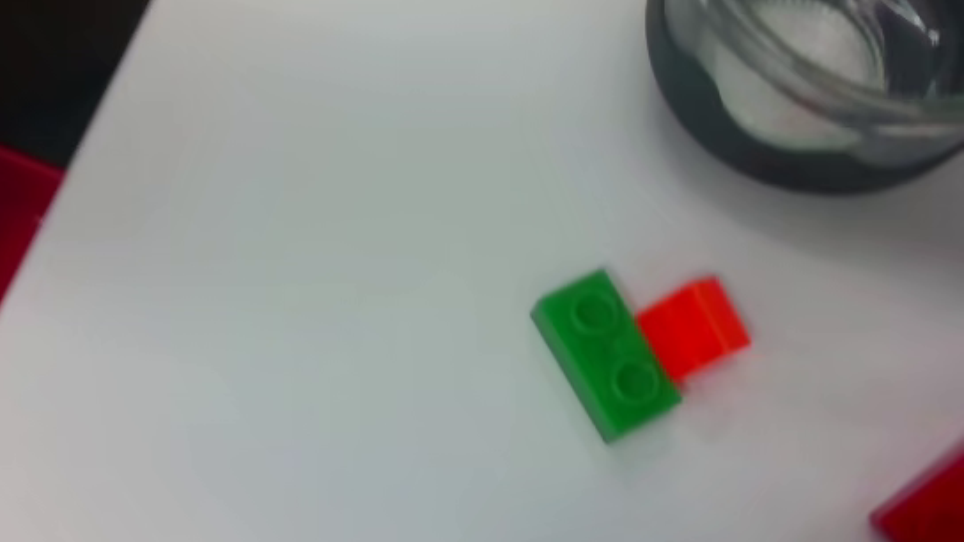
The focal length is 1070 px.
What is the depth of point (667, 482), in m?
0.213
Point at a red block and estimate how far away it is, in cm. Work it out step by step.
Position in the image: (693, 326)
Edges: (655, 348), (731, 307)
Size in pixels = √((731 − 655)² + (348 − 307)²) = 86 px
Physical size ≈ 1.7 cm
Distance from the camera = focal length × physical size ÷ size in pixels = 1070 × 1.7 ÷ 86 = 21.2 cm
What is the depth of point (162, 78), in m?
0.233
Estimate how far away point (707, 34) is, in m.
0.202
